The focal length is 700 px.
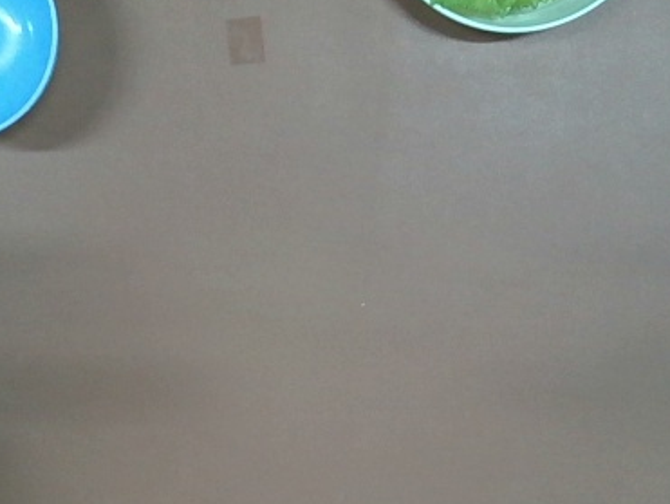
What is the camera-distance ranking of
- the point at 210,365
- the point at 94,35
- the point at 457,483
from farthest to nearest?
the point at 457,483 → the point at 210,365 → the point at 94,35

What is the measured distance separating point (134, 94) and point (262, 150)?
95mm

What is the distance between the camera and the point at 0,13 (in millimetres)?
446

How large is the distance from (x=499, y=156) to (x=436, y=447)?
0.22 metres

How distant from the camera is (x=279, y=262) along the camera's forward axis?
504 mm

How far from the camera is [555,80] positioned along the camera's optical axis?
51.1 cm

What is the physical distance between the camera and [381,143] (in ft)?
1.65

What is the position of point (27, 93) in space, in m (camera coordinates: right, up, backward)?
(-0.195, 0.101, -0.433)

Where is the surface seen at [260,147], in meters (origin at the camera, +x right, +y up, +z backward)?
(-0.052, 0.072, -0.491)

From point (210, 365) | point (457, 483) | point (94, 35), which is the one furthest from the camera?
point (457, 483)

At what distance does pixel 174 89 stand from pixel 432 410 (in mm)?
302

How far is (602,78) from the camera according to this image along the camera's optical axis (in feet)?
1.69

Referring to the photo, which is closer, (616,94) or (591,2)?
(591,2)

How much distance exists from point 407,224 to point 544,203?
0.329 feet

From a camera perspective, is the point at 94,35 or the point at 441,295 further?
the point at 441,295

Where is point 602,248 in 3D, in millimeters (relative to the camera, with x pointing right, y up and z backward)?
(194, 2, -533)

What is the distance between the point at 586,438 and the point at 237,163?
0.34m

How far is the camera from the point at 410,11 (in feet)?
1.61

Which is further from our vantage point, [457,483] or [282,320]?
[457,483]

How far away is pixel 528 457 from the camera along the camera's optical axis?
0.55 metres

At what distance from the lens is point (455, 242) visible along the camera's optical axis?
20.42 inches

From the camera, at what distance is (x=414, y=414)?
1.753 feet

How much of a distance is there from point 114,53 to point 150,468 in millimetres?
303
